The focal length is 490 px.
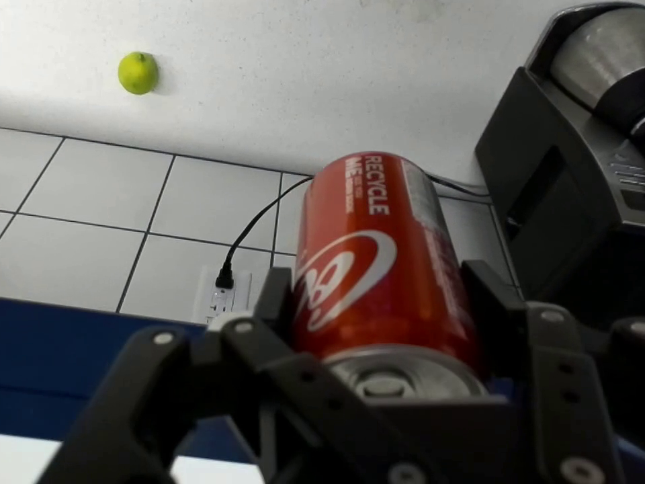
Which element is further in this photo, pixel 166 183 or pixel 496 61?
pixel 166 183

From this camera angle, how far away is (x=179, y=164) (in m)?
0.88

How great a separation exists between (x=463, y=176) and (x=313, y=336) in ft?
2.79

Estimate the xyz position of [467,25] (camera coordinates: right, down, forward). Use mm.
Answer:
(208, -314, 725)

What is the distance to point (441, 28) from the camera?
28.72 inches

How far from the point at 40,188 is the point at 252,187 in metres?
0.35

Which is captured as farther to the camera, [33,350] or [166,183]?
[166,183]

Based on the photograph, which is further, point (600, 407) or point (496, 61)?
point (496, 61)

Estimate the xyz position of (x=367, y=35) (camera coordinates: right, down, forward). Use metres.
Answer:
(0.066, -0.307, 0.735)

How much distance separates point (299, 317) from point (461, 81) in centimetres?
74.0

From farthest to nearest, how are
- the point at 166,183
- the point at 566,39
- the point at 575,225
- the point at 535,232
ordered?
the point at 166,183, the point at 566,39, the point at 535,232, the point at 575,225

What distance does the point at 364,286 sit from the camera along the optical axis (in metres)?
0.14

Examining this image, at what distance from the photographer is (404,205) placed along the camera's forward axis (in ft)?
0.54

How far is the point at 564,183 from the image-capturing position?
0.61m

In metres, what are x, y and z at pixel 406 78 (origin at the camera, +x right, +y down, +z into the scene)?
(0.132, -0.258, 0.786)

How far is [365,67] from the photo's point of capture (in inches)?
30.40

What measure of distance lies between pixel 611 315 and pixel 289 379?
622 mm

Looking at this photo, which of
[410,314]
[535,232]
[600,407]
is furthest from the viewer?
[535,232]

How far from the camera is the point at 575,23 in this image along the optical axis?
2.339ft

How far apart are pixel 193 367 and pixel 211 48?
72.9cm

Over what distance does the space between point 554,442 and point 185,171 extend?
2.812 ft

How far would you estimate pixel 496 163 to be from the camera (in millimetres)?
791

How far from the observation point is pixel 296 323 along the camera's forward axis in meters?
0.14
